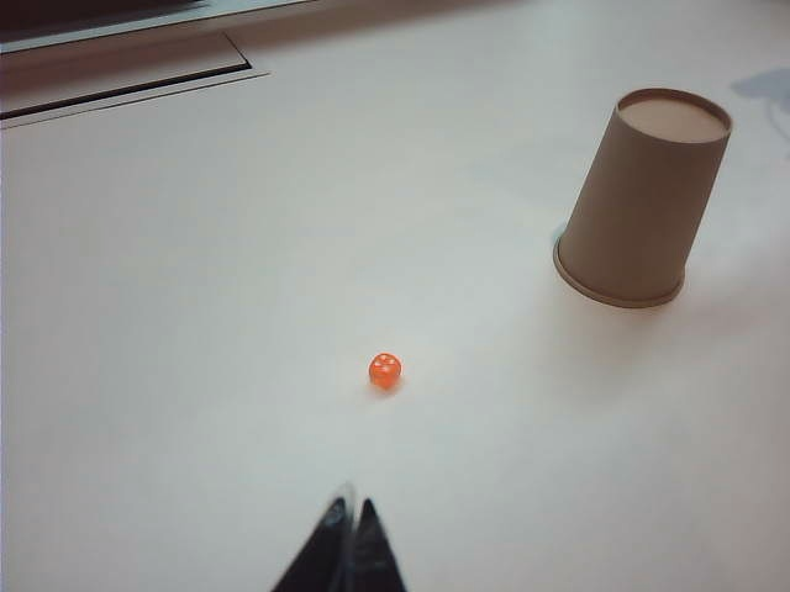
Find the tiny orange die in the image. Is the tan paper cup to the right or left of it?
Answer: right
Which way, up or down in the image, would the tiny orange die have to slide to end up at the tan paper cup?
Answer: up
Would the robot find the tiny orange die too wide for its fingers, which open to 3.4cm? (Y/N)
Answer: N
